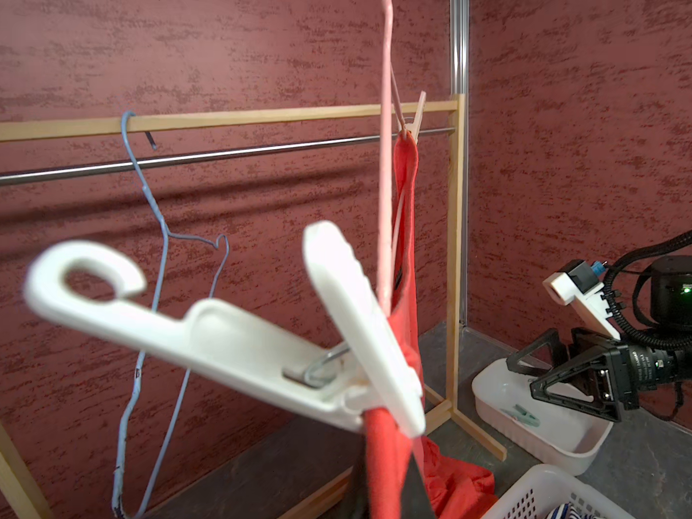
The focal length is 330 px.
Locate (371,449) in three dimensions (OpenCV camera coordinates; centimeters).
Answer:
(0.6, 3.7, 6.8)

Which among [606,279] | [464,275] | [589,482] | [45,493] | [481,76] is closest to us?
[606,279]

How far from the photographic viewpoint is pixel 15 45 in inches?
17.35

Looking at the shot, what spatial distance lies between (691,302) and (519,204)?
1.858ft

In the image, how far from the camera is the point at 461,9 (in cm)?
79.5

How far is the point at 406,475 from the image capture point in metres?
0.07

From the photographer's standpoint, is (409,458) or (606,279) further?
(606,279)

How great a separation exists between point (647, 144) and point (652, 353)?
471mm

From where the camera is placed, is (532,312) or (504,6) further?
(532,312)

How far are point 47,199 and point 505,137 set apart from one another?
890 mm

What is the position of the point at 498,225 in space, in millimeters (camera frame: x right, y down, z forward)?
(434, -90, 889)

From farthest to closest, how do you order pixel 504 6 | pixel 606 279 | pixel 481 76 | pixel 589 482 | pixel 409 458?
1. pixel 481 76
2. pixel 504 6
3. pixel 589 482
4. pixel 606 279
5. pixel 409 458

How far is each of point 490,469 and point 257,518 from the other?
0.42 m

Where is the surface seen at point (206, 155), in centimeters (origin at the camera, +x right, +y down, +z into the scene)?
(-13.6, -9.7, 35.0)

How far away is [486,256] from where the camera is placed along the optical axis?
95.2 centimetres

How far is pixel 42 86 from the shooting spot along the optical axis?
0.46 metres

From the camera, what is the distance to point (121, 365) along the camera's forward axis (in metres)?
0.58

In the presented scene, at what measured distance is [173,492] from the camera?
0.67m

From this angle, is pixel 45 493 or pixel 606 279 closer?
pixel 606 279

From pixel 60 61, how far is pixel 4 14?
0.06 meters

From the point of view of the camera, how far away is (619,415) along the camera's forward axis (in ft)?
0.94

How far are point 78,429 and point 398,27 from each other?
91.9 cm

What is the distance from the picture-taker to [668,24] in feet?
1.67
